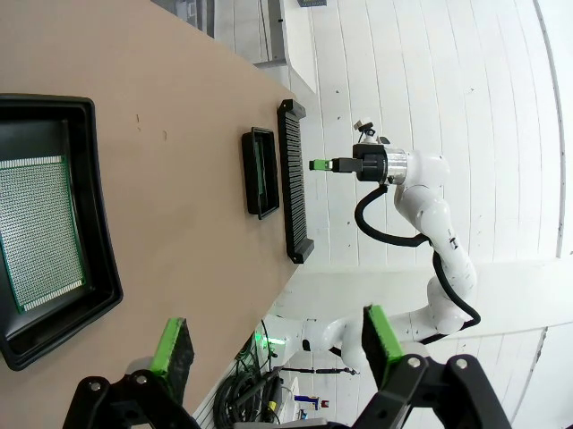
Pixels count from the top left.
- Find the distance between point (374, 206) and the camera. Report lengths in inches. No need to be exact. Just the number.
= 80
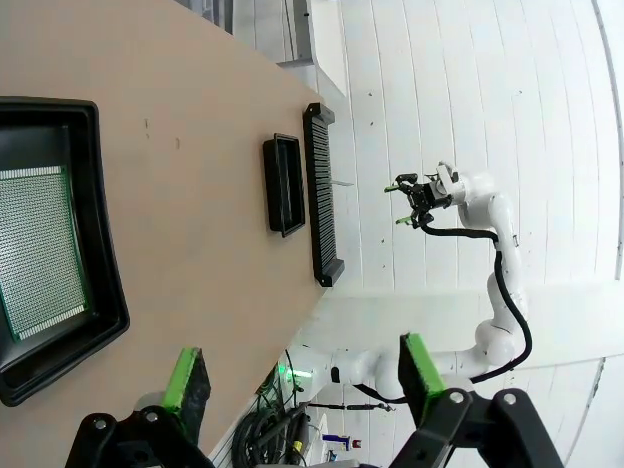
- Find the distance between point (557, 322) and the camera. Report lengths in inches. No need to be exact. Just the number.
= 72
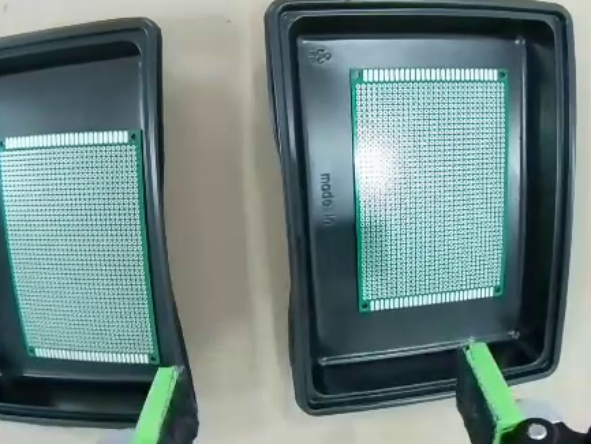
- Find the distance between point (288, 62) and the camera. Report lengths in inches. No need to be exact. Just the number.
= 7
